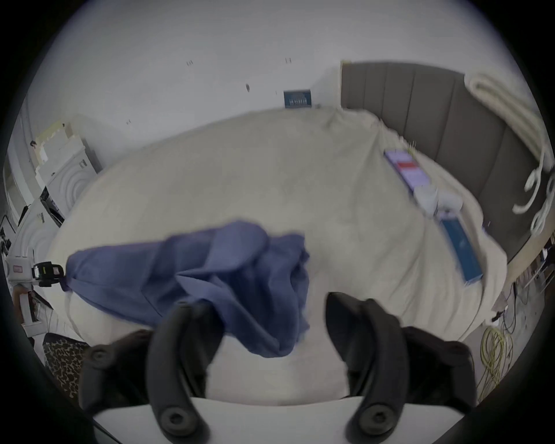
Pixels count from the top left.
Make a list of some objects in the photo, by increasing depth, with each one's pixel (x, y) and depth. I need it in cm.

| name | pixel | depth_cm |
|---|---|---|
| smartphone | [414, 176] | 28.9 |
| dark blue box | [299, 99] | 88.5 |

